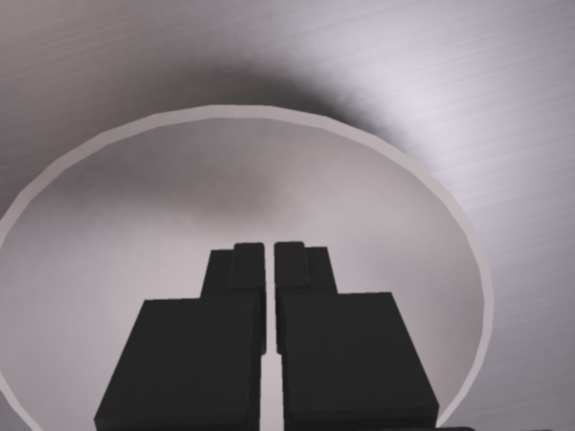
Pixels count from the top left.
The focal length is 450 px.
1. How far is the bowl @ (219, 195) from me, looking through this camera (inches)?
5.8 inches
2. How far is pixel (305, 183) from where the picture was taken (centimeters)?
14.2 centimeters
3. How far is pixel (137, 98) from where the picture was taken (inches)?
5.3 inches
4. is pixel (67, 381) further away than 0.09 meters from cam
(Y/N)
Y
